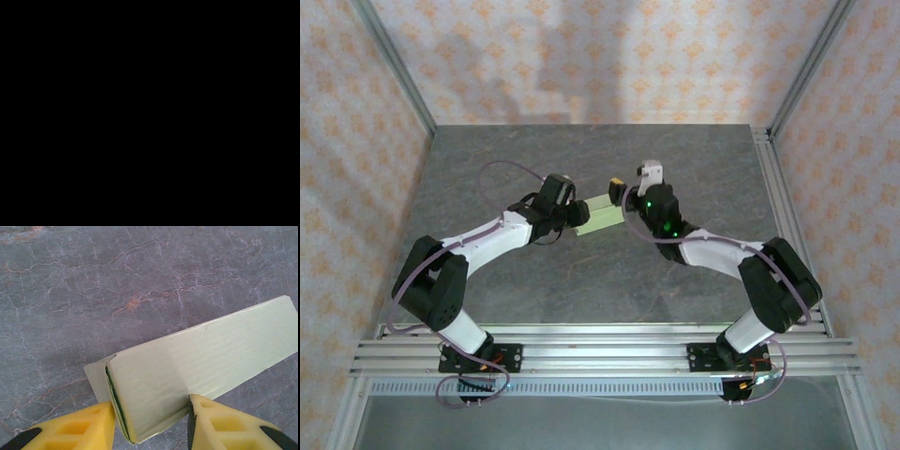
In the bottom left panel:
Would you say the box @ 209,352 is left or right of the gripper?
right
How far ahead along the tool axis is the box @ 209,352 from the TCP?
2.2 centimetres
